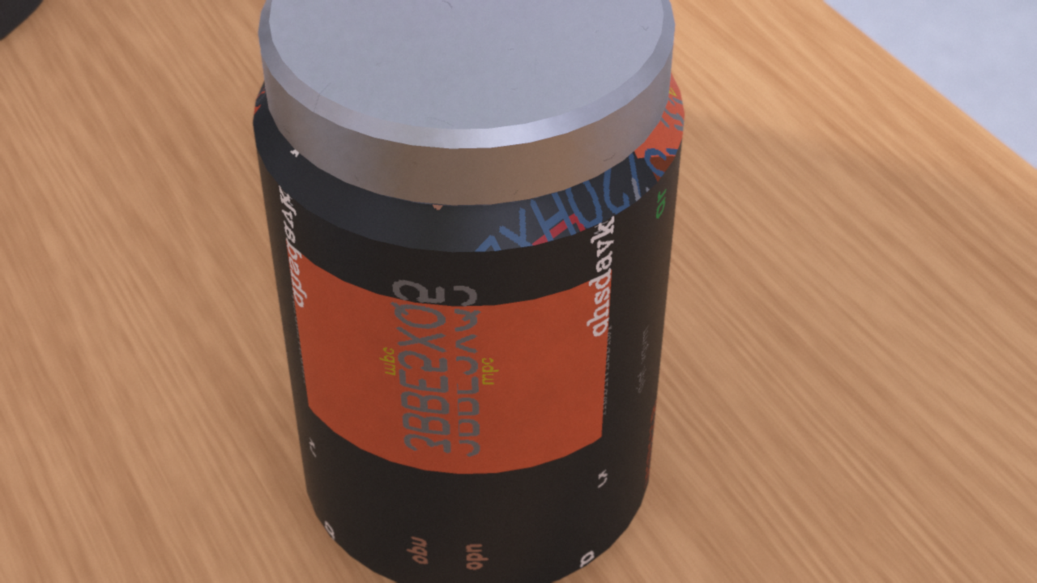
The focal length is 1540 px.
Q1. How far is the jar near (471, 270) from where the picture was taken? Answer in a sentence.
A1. Relative to the camera, the jar near (471, 270) sits at a depth of 24.0 cm.

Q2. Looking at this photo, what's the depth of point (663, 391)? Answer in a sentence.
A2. The z-distance from the camera to point (663, 391) is 34.8 cm.

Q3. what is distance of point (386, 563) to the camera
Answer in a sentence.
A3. Along the camera's viewing axis, point (386, 563) is 30.0 cm out.

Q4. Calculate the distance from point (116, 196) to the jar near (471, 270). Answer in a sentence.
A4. Going straight from point (116, 196) to the jar near (471, 270) covers 18.4 cm.

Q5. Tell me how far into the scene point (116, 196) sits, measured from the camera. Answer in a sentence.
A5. By my estimate, point (116, 196) is 39.6 cm from the camera.

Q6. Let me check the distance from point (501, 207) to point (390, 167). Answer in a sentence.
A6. From point (501, 207) to point (390, 167) it is 1.9 cm.

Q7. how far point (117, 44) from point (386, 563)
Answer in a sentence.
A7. Point (386, 563) lies at a distance from point (117, 44) of about 21.1 cm.

